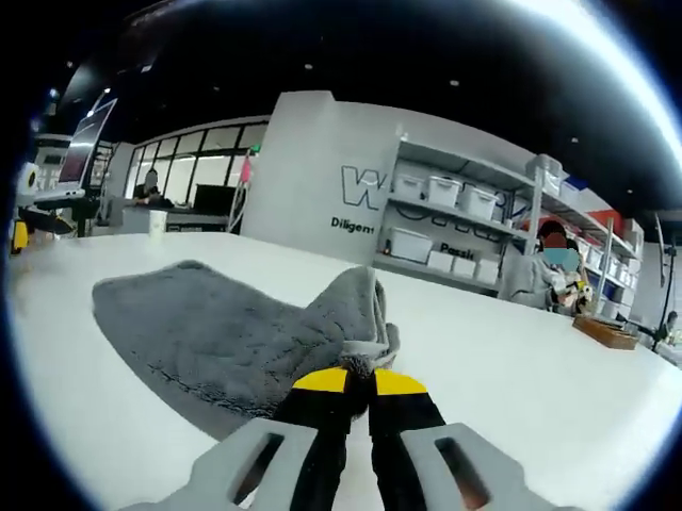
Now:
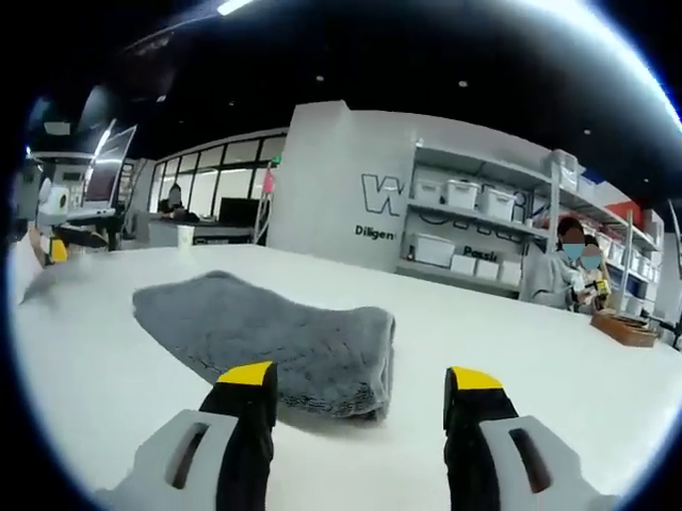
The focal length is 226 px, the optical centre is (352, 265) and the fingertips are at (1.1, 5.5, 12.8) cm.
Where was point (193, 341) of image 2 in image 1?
[156, 345]
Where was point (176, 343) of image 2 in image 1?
[133, 347]
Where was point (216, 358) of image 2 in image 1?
[183, 368]
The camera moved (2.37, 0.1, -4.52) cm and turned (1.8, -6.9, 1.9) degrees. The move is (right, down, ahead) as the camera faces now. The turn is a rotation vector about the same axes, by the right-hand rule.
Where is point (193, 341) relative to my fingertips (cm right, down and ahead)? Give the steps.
Same point in image 1: (156, 345)
Lens distortion: too large to triangulate
Depth by eye ~ 18.3 cm
Right of the camera ~ -16.6 cm
Down from the camera ~ 7.9 cm
Offset = (right, down, depth) - fingertips = (-16.6, 7.9, 18.3) - (1.1, 5.5, 12.8) = (-17.7, 2.4, 5.5) cm
Between the fingers? no
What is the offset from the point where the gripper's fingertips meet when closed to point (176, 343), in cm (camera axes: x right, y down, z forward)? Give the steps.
Same point in image 1: (133, 347)
Lens distortion: too large to triangulate
Depth by eye ~ 17.2 cm
Right of the camera ~ -18.4 cm
Down from the camera ~ 8.1 cm
Offset = (right, down, depth) - fingertips = (-18.4, 8.1, 17.2) - (1.1, 5.5, 12.8) = (-19.5, 2.6, 4.4) cm
Between the fingers? no
